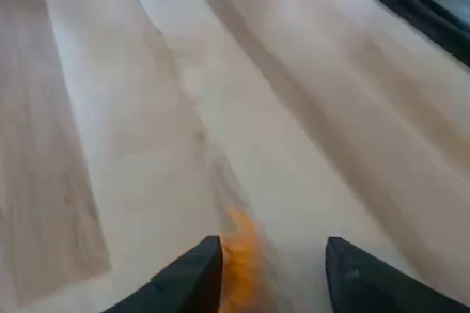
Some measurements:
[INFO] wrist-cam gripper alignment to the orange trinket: 12 mm left; 4 mm down
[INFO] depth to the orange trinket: 112 mm
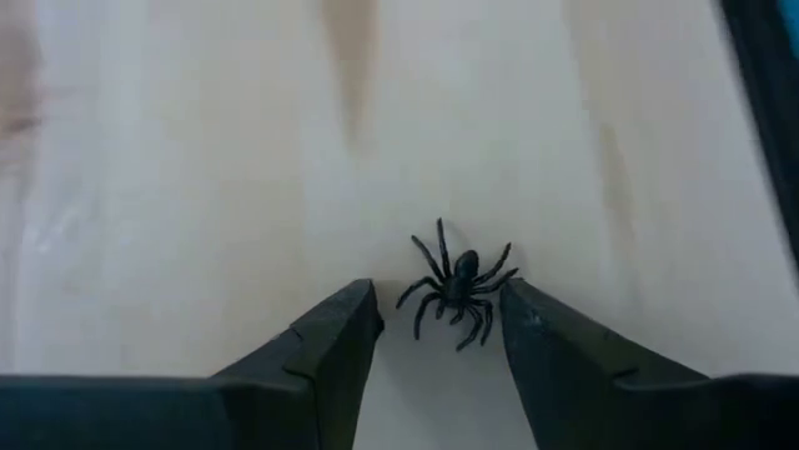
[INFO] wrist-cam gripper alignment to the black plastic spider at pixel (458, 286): 3 mm right; 9 mm up
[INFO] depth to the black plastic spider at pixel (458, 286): 97 mm
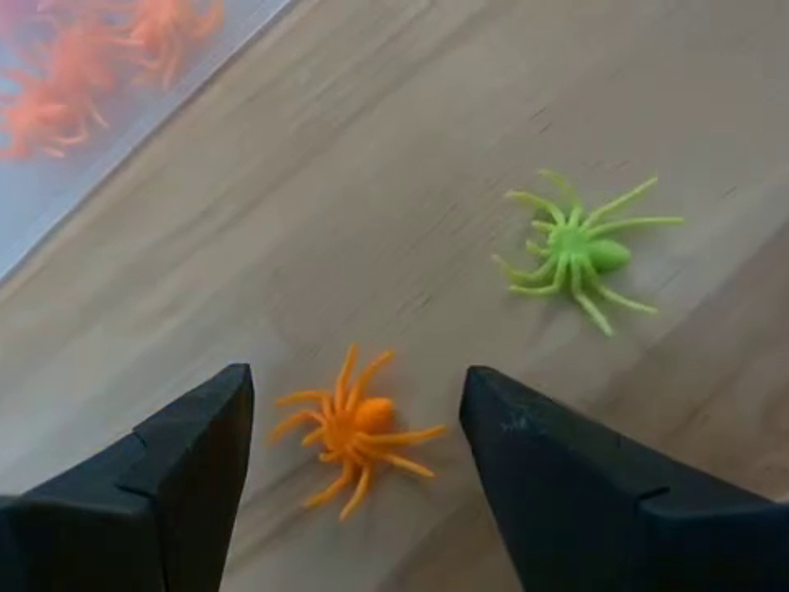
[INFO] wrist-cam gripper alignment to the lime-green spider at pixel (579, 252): 42 mm right; 28 mm up
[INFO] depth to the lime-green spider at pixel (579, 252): 107 mm
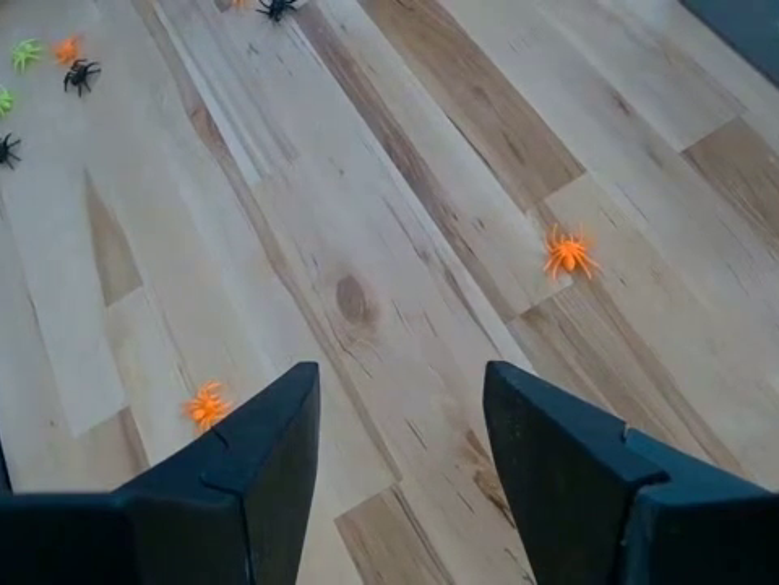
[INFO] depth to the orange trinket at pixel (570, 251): 289 mm
